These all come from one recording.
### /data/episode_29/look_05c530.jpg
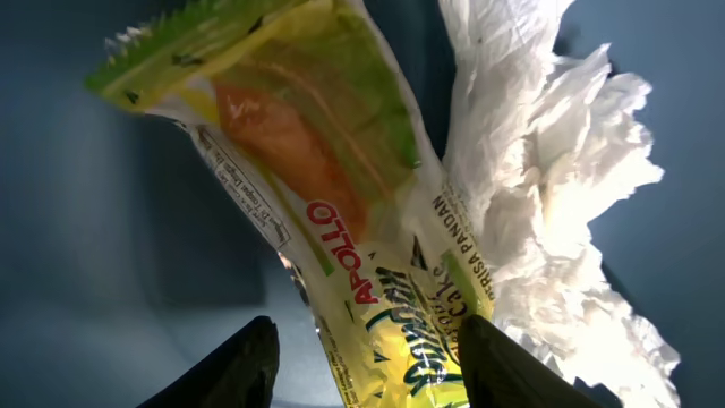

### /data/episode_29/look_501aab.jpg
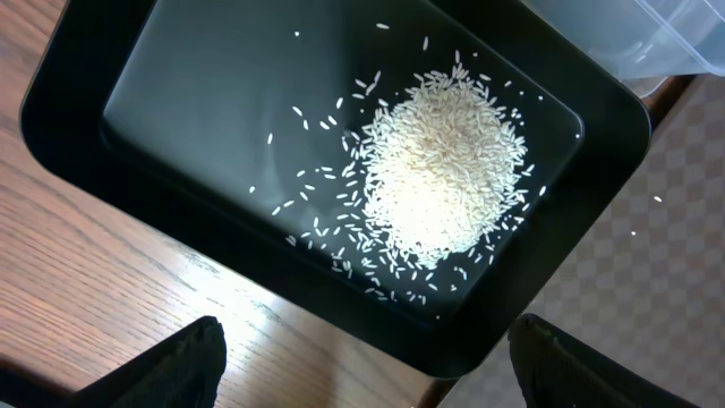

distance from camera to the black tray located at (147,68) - 20.0cm
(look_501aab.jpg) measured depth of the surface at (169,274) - 23.3cm
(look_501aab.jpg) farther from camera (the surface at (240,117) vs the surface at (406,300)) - the surface at (406,300)
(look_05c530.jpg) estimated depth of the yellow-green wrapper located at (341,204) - 7.7cm
